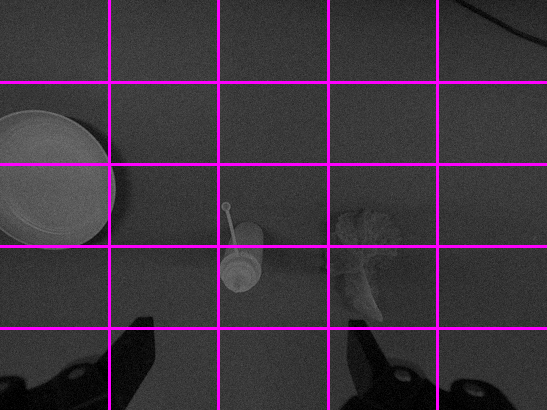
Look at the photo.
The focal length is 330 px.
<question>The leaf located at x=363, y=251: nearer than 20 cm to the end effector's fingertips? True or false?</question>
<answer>False</answer>
